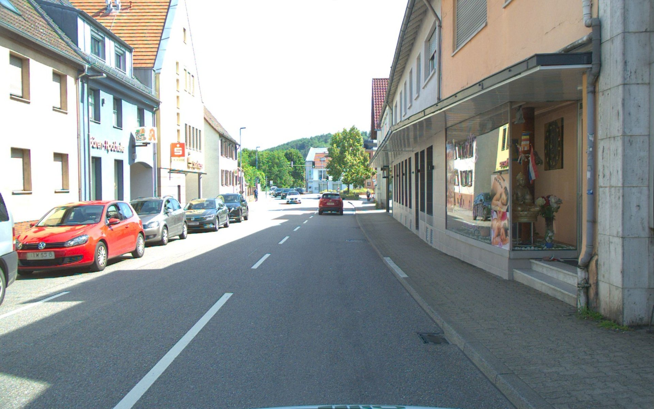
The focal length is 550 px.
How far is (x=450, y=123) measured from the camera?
12.1 meters

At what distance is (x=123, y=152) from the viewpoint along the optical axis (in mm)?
24791

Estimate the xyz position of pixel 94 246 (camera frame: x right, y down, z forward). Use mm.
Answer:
(-4949, 911, 11458)

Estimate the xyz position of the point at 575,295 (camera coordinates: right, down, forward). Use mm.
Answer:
(3030, 1117, 6855)

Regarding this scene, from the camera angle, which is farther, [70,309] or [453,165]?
[453,165]

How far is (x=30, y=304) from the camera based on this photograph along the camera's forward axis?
7904 mm

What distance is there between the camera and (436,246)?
14832mm

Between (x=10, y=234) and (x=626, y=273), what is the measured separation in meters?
8.38

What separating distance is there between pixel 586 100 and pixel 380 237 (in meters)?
13.2

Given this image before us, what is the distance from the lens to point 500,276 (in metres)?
9.27

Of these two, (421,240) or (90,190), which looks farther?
(90,190)

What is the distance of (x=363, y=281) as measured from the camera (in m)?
10.3

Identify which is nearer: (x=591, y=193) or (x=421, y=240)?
(x=591, y=193)

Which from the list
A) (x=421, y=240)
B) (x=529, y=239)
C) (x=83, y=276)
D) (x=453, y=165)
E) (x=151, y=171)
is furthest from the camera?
(x=151, y=171)

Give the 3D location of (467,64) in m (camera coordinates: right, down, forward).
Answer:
(2.86, -2.75, 11.64)

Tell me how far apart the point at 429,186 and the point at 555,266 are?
8.63m

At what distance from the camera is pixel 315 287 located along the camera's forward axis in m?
9.48

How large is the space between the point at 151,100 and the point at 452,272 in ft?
72.6

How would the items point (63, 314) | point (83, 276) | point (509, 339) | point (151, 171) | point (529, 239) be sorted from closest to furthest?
point (509, 339) < point (63, 314) < point (529, 239) < point (83, 276) < point (151, 171)

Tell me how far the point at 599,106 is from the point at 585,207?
1.14m

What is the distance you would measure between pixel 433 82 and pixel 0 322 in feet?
39.4

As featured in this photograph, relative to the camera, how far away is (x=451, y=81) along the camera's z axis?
42.7 ft

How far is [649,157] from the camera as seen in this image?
6009 millimetres
